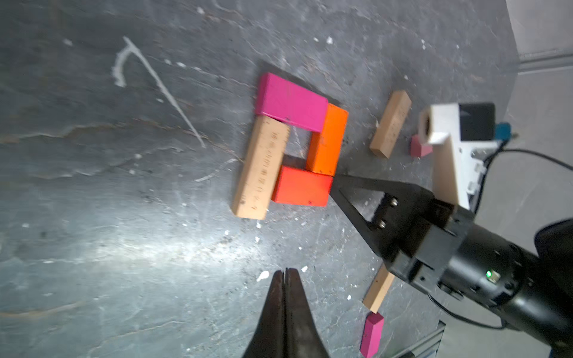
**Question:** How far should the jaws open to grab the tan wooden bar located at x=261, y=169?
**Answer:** I'd say 2.9 centimetres.

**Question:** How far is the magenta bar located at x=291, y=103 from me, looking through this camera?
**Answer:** It's roughly 15.8 centimetres from the lens.

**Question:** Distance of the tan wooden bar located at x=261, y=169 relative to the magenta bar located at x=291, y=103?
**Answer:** 5.3 centimetres or so.

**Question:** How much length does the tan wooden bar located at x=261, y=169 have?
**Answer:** around 7.5 centimetres

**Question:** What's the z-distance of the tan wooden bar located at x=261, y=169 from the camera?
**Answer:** Somewhere near 15.5 centimetres.

